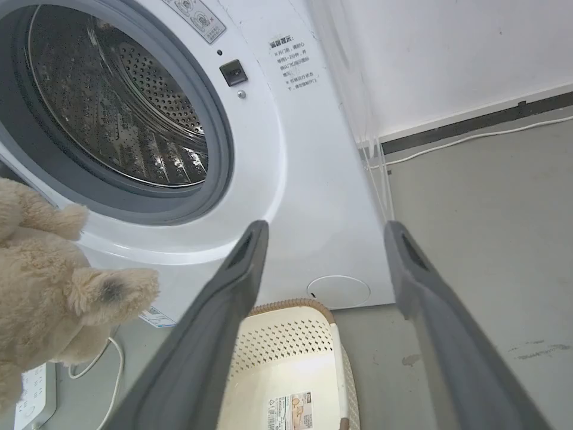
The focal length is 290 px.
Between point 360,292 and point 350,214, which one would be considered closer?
point 350,214

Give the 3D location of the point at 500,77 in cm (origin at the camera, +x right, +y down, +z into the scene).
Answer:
(55.0, -35.5, 68.7)

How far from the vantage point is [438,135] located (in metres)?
0.822

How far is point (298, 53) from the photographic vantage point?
0.860ft

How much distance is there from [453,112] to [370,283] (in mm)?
590

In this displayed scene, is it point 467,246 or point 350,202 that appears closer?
point 350,202

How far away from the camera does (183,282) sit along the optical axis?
1.881ft

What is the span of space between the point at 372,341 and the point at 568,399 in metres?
0.290

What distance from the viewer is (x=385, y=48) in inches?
27.63

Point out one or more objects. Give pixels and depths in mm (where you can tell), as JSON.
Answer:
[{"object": "plush laundry", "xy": [9, 286]}, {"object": "white cable", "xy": [534, 122]}, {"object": "basket", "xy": [289, 340], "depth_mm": 536}, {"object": "wall", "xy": [474, 54], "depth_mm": 666}]

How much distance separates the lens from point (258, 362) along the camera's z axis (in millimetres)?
575

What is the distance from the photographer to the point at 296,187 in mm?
368

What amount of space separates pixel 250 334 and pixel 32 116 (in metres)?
0.482

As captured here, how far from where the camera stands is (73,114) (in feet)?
1.720

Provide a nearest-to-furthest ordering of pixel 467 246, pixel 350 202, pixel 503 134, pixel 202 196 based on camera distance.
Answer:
pixel 350 202 → pixel 202 196 → pixel 467 246 → pixel 503 134

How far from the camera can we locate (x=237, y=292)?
8.4 centimetres

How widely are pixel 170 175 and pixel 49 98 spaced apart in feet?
0.686

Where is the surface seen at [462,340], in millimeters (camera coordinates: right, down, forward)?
(40, 29, 63)
